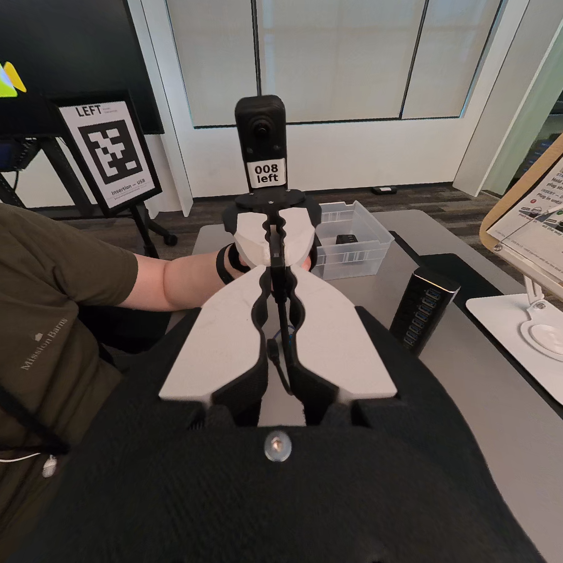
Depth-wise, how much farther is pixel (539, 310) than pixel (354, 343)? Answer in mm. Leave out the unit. 371
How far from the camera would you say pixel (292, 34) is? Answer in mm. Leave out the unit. 2127
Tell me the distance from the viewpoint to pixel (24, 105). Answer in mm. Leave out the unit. 1086
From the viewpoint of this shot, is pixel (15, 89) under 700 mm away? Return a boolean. false
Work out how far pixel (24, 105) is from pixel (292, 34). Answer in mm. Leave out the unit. 2172
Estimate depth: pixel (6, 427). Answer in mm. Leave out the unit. 266
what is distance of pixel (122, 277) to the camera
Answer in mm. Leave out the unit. 407
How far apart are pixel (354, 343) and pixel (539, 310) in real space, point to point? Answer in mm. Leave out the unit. 597
